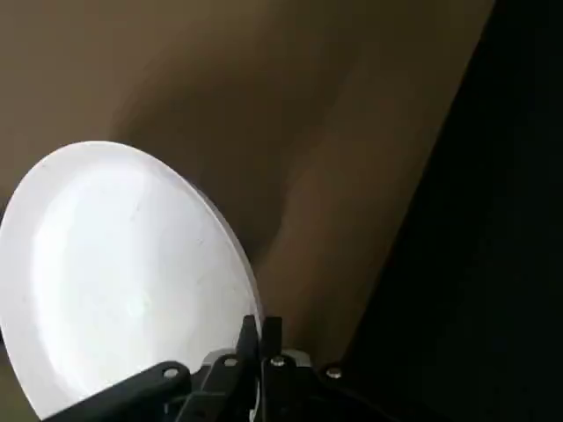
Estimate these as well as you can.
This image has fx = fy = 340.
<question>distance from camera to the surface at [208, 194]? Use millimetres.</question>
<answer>It's about 367 mm away.</answer>
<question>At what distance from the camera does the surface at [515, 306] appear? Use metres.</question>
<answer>About 0.471 m from the camera.</answer>
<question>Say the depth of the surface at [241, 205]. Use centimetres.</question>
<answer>I'd estimate 39.6 cm.</answer>
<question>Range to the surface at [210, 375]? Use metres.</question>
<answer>The depth is 0.102 m.</answer>
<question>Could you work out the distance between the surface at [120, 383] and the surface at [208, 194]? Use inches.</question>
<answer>About 11.0 in, straight-line.</answer>
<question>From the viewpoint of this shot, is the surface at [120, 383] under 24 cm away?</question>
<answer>Yes</answer>
